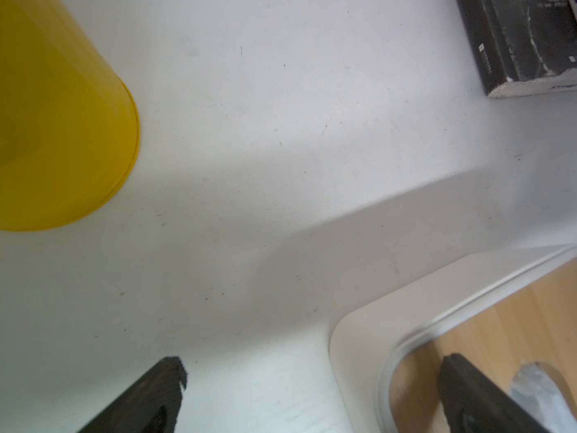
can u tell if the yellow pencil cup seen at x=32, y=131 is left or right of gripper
Left

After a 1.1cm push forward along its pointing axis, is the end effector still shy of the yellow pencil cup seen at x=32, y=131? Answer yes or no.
Yes

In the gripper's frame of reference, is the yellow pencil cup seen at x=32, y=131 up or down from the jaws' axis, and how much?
Up 7.1cm

